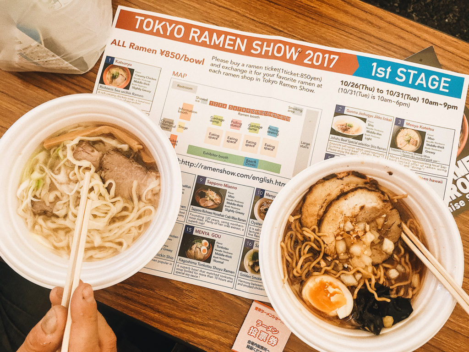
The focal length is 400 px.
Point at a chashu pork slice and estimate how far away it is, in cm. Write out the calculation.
Pixel: (330, 194)
Opposite edges: (301, 216), (362, 174)
Span in pixels = √((362 − 301)² + (216 − 174)²) = 74 px
True span ≈ 6.0 cm
Distance = focal length × true span / span in pixels = 400 × 6.0 / 74 = 32.4 cm
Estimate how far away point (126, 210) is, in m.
0.348
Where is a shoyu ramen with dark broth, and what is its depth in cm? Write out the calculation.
Pixel: (352, 253)
Opposite edges: (325, 177), (379, 333)
Span in pixels = √((379 − 325)² + (333 − 177)²) = 165 px
True span ≈ 13.6 cm
Distance = focal length × true span / span in pixels = 400 × 13.6 / 165 = 33.0 cm
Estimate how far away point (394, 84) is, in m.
0.368
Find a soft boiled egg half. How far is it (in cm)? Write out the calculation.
Pixel: (328, 295)
Opposite edges: (305, 282), (351, 309)
Span in pixels = √((351 − 305)² + (309 − 282)²) = 53 px
True span ≈ 4.4 cm
Distance = focal length × true span / span in pixels = 400 × 4.4 / 53 = 33.2 cm
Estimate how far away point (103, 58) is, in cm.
37.5
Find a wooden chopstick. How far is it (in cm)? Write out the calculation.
Pixel: (76, 241)
Opposite edges: (64, 306), (88, 172)
Span in pixels = √((88 − 64)² + (306 − 172)²) = 136 px
True span ≈ 9.7 cm
Distance = focal length × true span / span in pixels = 400 × 9.7 / 136 = 28.5 cm
